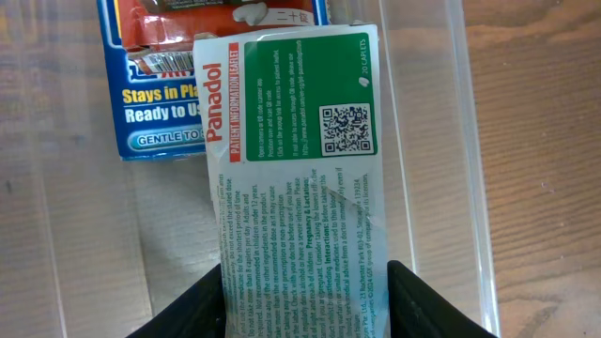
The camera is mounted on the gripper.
The camera is separated from the Panadol box located at (296, 178) by 8 centimetres.
Point (98, 276) has a depth from the camera of 16 centimetres.
Point (98, 276) and point (541, 143) sit about 29 centimetres from each other.
Looking through the camera, point (411, 175) is about 19 centimetres away.
The nearer to the camera, of point (408, 247) and the blue pack located at (154, 103), is the blue pack located at (154, 103).
Point (10, 59) sits 15 centimetres from the camera.
In this image, the depth of point (84, 90) is roughly 16 centimetres.
